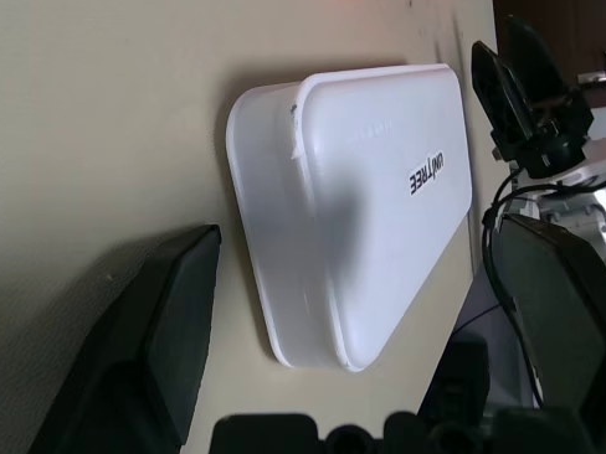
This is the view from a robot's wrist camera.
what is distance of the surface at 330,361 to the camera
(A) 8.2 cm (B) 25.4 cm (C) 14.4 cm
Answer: C
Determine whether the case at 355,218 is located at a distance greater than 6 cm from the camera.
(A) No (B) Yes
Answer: B
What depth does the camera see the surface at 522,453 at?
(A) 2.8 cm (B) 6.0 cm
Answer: B
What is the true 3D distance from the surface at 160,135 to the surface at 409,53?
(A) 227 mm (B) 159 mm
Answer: A
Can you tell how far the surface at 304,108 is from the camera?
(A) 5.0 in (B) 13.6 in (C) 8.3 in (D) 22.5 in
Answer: A
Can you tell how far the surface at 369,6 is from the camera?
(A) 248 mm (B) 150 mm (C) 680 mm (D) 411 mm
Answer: A
